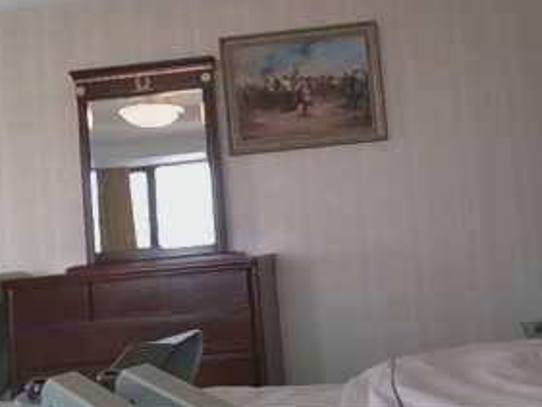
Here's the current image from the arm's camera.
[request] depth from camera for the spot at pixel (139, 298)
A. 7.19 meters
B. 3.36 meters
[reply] B.
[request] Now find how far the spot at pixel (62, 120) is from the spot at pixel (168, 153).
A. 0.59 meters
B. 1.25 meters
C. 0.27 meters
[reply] A.
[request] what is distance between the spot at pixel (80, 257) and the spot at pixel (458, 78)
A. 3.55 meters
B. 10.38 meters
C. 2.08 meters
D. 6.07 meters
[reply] C.
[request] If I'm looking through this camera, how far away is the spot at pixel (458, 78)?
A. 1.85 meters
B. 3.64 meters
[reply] B.
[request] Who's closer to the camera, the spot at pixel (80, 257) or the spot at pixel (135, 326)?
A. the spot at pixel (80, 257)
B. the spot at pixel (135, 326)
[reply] B.
